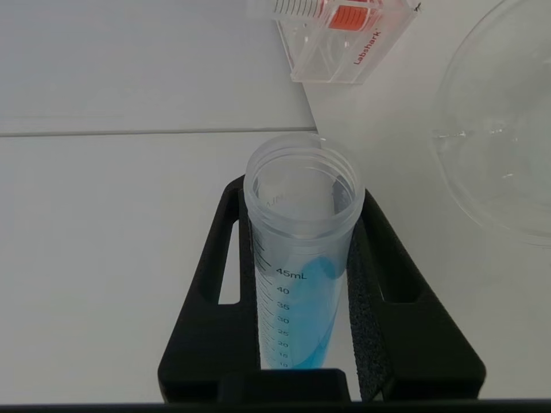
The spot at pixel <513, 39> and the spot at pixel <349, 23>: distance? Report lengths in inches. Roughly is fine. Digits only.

5

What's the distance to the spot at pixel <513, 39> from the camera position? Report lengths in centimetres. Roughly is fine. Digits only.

22

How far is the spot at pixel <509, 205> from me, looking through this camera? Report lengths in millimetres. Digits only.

243

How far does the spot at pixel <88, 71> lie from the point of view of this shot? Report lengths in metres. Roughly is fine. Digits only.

0.40

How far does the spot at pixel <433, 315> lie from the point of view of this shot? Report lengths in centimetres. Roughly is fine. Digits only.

8

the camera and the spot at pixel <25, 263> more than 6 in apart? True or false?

true

